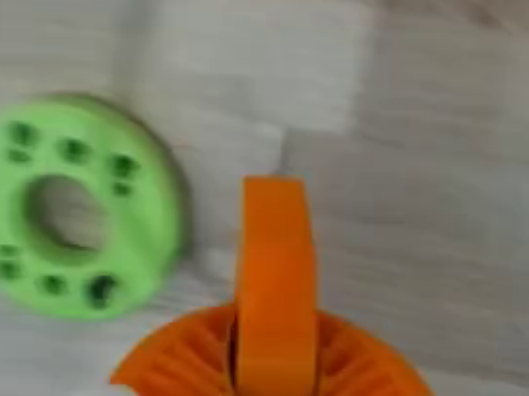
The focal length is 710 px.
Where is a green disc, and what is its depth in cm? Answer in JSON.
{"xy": [62, 134], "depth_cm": 25.9}
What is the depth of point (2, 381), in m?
0.335
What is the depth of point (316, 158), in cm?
27.6
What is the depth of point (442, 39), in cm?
25.3
